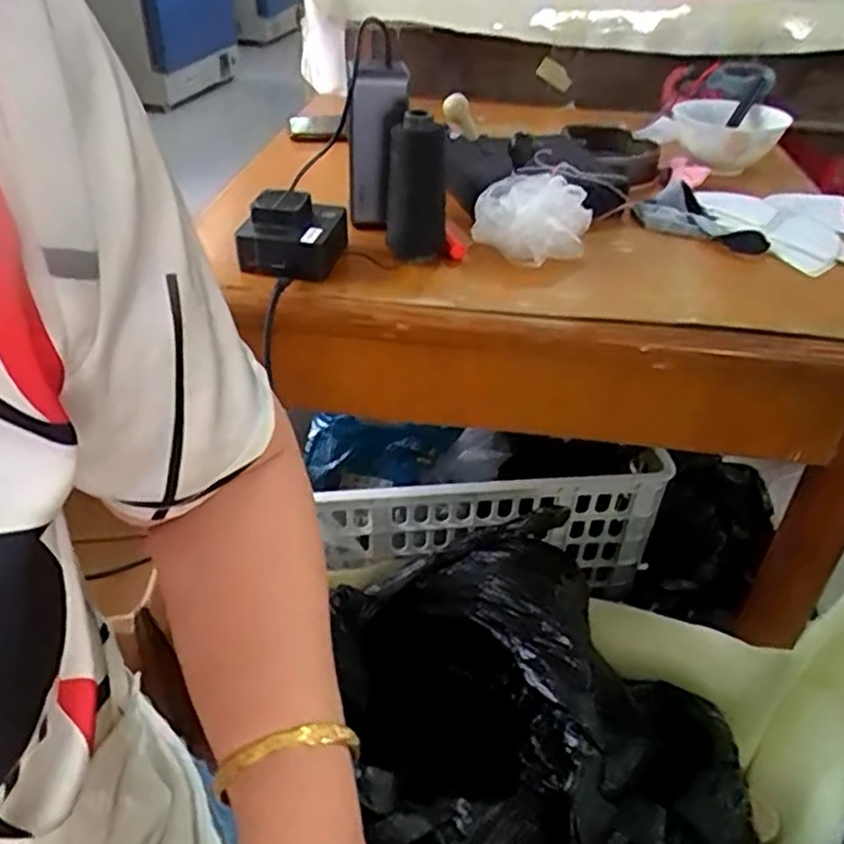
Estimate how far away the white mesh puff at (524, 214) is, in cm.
62.1
